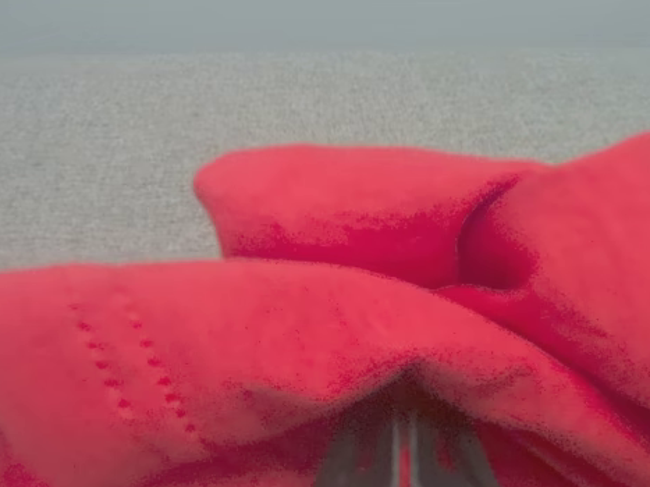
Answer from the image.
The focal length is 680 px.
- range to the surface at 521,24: 58.4 cm
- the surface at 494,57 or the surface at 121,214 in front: The surface at 121,214
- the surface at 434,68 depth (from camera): 29.3 cm
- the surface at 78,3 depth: 56.2 cm
